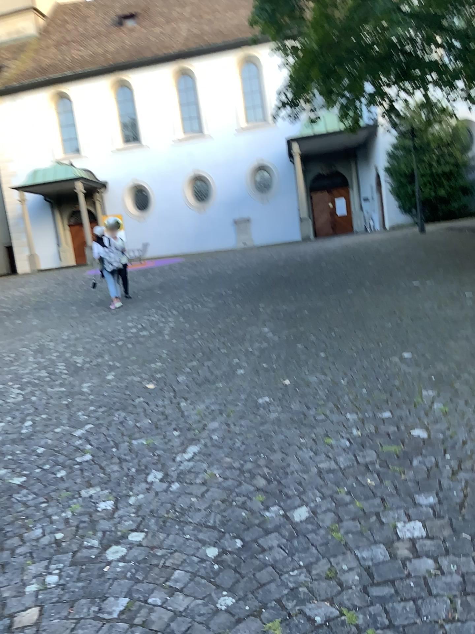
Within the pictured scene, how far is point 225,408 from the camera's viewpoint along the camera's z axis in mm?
3725

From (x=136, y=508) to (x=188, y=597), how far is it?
75 centimetres

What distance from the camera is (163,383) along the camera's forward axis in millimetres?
4508

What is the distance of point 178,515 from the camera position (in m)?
2.47

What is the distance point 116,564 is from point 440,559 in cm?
127

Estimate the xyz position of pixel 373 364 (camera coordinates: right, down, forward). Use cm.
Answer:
(107, 42, 411)

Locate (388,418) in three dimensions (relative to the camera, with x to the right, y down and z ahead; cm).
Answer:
(89, 63, 309)

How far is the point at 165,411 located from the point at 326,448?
142 centimetres

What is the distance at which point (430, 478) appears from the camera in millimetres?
2406

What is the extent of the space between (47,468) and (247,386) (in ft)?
5.15

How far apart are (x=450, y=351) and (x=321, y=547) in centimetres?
250

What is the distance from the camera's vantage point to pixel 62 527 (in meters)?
2.53

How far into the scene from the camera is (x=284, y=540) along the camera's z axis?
216cm

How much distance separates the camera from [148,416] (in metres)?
3.82

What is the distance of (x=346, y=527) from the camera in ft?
7.07

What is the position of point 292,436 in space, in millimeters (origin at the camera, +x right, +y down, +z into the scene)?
(327, 740, 3104)

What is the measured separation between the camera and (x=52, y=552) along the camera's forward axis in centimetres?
235
